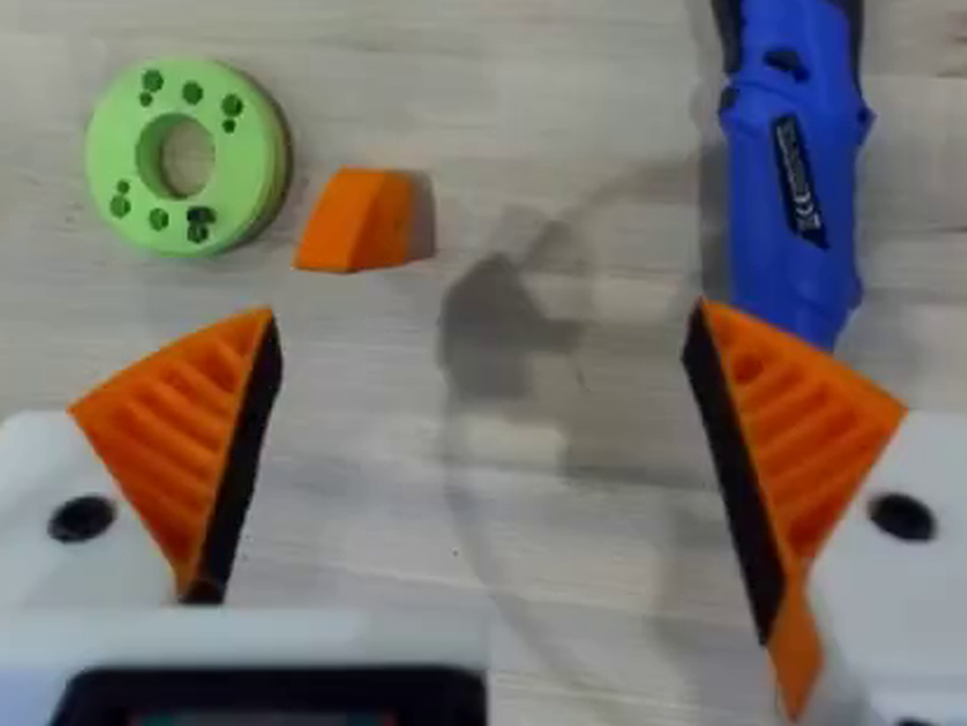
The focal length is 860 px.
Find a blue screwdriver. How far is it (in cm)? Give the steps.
Position in the image: (792, 106)
Opposite edges: (721, 119), (868, 110)
Apparent size = √((868 − 721)² + (119 − 110)²) = 147 px
True size ≈ 5.3 cm
Depth = focal length × true size / apparent size = 860 × 5.3 / 147 = 31.0 cm
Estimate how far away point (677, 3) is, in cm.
35.3
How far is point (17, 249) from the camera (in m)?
0.408
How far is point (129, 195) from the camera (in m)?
0.376
